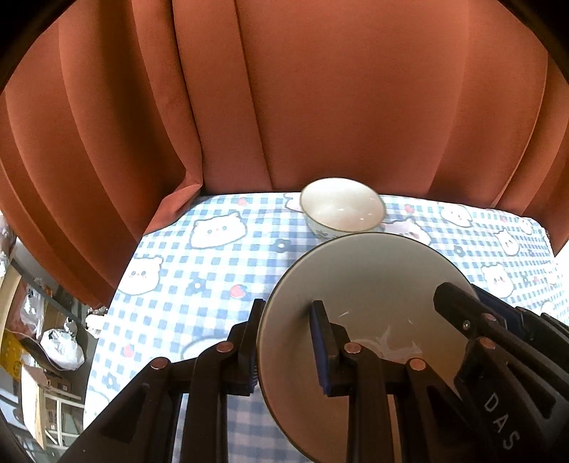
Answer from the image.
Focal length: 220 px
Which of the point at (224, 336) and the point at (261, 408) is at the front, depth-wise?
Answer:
The point at (261, 408).
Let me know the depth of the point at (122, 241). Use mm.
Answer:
433 mm.
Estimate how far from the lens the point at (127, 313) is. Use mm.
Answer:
267 mm.
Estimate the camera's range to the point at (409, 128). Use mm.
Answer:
292 mm.
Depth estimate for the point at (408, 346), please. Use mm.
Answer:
122 mm.
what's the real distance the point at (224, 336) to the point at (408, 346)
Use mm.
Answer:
212 mm.
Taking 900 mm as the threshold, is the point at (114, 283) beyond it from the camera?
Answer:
No.
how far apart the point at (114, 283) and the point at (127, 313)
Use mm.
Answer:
465 mm.
